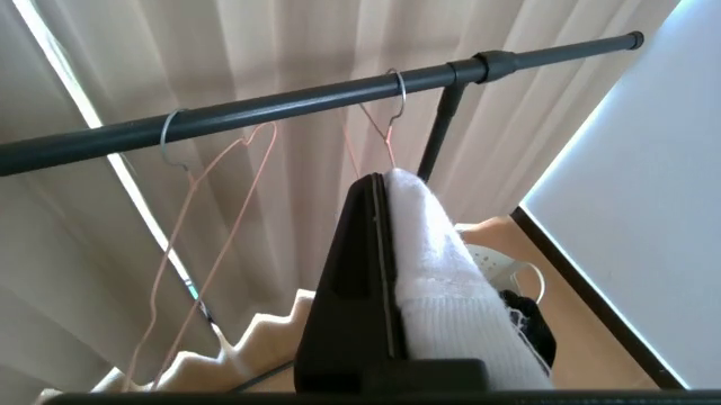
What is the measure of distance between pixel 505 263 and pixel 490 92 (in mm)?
631

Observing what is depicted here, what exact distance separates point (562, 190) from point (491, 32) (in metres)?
1.004

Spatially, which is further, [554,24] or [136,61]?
[554,24]

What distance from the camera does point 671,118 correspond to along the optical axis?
1.110m

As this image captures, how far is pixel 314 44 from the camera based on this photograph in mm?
605

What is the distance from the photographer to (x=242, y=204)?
827 mm

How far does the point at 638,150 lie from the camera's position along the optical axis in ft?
4.010

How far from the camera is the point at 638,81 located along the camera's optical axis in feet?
3.802

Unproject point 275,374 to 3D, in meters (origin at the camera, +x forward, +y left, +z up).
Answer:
(1.273, 0.282, -0.601)

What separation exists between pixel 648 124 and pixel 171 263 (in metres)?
1.443

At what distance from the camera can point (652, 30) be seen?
1048 millimetres

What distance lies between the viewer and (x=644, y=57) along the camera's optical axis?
1.122 metres

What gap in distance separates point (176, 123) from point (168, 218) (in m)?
0.522

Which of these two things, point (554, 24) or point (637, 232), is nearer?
point (554, 24)

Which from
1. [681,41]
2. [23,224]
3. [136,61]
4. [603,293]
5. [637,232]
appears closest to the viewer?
[136,61]

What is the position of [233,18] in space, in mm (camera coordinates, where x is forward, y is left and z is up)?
(516, 172, 255)

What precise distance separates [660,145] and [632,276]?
506 millimetres

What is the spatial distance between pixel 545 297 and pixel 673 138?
77.5 cm

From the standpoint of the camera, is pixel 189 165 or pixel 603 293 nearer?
pixel 189 165

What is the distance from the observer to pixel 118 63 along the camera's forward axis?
48.6 centimetres

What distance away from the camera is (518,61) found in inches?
15.77

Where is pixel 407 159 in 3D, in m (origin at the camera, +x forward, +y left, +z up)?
(1.008, -0.136, 0.113)

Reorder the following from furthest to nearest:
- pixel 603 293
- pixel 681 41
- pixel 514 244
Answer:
pixel 514 244, pixel 603 293, pixel 681 41
